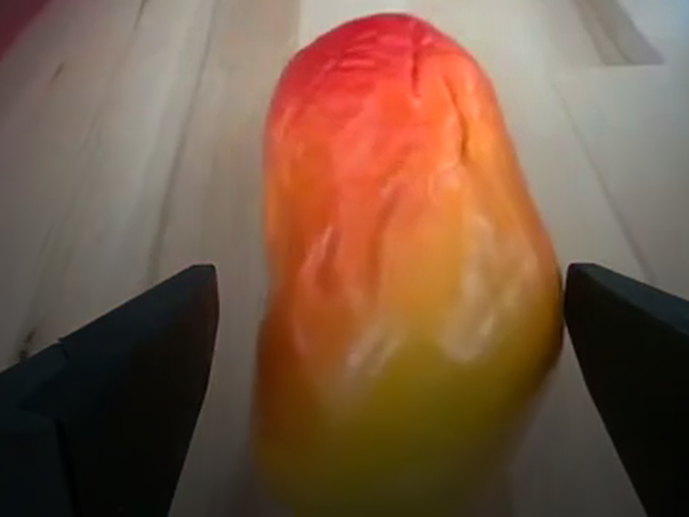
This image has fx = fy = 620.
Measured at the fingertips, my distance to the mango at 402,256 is 1.8 cm.
